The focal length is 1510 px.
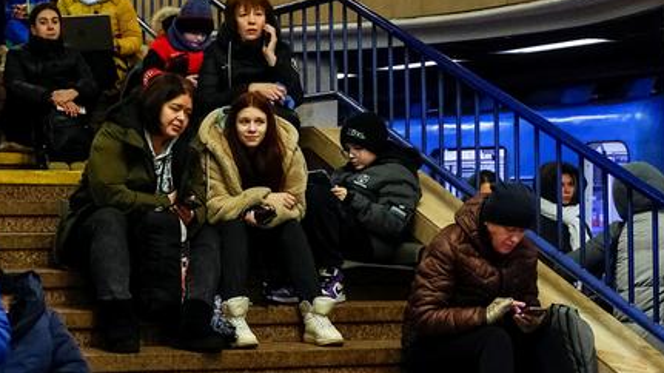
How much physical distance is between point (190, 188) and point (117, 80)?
283 cm

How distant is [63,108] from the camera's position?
8037 millimetres

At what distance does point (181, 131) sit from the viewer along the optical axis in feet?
21.9

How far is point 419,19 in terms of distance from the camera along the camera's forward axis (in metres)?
12.6

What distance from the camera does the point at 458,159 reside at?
772 cm

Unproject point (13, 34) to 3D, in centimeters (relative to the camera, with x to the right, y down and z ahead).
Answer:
(-213, -101, 1006)

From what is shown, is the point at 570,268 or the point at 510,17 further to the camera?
the point at 510,17

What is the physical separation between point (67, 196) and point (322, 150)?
1.48 m

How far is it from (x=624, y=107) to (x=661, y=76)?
0.51 meters

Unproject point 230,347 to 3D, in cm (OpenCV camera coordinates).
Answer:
(-42, 67, 629)

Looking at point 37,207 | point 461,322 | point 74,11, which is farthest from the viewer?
point 74,11

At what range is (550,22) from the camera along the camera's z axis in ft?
39.4

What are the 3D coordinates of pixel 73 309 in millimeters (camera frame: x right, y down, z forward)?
(-1113, 527, 6465)

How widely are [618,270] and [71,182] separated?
2.72 meters

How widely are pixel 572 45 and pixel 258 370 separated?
7.75 metres

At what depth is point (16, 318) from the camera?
4.74 meters

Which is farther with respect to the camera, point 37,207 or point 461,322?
point 37,207

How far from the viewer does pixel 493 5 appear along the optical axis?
11.9 meters

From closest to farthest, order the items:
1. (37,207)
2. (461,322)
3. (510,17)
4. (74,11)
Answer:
(461,322), (37,207), (74,11), (510,17)

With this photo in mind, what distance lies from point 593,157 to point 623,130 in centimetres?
707

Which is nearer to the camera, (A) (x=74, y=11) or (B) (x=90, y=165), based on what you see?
(B) (x=90, y=165)

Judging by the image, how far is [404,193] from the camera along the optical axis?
7291 millimetres

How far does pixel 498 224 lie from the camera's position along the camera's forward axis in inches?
232
